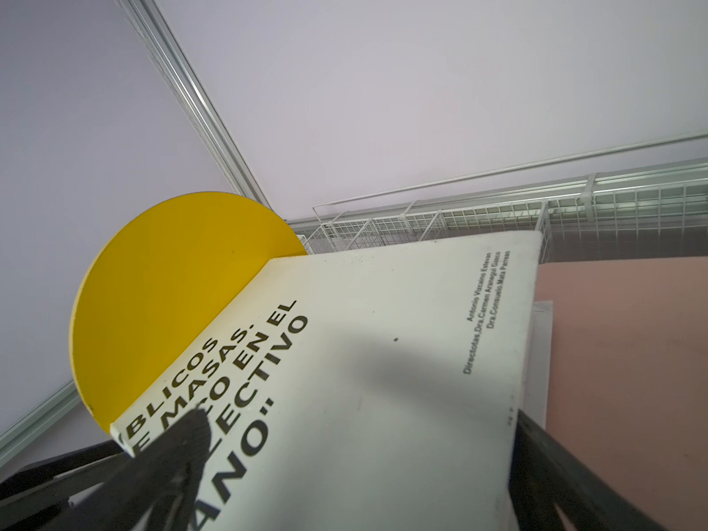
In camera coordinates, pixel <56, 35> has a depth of 427 millimetres.
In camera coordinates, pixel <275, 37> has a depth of 385 millimetres.
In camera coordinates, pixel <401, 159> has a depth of 378 millimetres.
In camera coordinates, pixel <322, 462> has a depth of 104 millimetres.
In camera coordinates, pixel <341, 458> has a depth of 102 millimetres.
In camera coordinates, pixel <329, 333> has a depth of 155 millimetres.
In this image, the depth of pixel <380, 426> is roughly 103 millimetres.
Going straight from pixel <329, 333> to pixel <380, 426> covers 59 millimetres.
